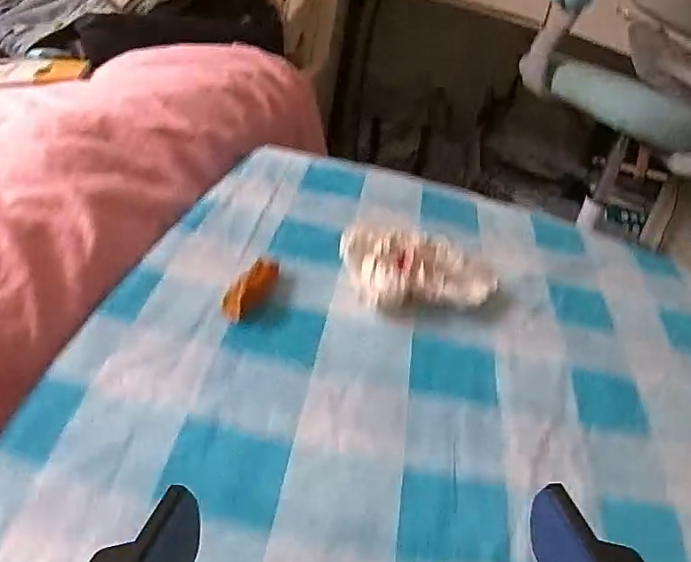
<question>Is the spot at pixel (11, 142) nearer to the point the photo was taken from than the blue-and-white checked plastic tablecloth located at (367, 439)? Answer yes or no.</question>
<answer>no</answer>
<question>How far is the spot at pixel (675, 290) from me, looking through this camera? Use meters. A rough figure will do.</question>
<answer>Close to 0.46 meters.</answer>
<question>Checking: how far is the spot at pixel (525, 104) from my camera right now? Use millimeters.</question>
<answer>Roughly 1453 millimeters from the viewpoint.</answer>
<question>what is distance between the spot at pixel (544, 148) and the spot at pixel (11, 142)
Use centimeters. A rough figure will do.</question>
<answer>About 139 centimeters, straight-line.</answer>
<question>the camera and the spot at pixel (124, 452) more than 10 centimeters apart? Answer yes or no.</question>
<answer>yes</answer>
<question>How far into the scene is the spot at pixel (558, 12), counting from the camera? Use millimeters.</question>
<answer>Its depth is about 743 millimeters.</answer>
